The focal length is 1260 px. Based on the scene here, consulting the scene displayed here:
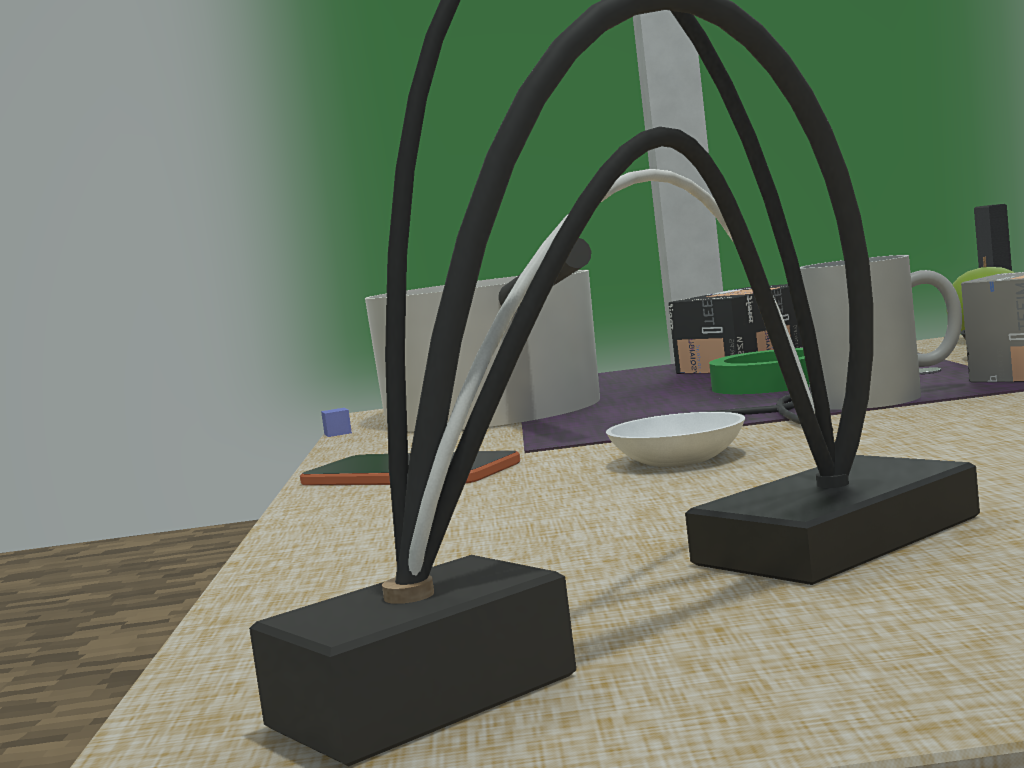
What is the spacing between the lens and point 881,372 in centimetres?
89.1

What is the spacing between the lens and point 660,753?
0.359 m

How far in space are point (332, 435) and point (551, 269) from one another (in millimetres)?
711

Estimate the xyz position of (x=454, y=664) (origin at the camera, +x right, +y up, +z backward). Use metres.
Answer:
(-0.018, -0.089, -0.399)

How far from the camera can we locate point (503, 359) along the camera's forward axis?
0.422 m

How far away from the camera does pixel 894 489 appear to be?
1.752 ft

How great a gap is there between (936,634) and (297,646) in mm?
214

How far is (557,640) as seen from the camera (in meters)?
0.425

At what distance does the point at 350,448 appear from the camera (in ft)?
3.367

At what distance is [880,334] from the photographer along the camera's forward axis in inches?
34.99

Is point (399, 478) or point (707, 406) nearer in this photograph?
point (399, 478)

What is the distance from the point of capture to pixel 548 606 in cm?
42.3

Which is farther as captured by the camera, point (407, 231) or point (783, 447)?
point (783, 447)

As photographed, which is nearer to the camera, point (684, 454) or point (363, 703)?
point (363, 703)

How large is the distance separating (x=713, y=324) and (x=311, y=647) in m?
0.864

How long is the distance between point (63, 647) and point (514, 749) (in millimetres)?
3936

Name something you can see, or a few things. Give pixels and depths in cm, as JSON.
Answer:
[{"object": "box", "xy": [724, 327], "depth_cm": 118.8}, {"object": "bowl", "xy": [677, 445], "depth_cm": 75.6}]

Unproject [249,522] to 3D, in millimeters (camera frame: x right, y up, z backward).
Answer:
(-1171, -618, -5617)
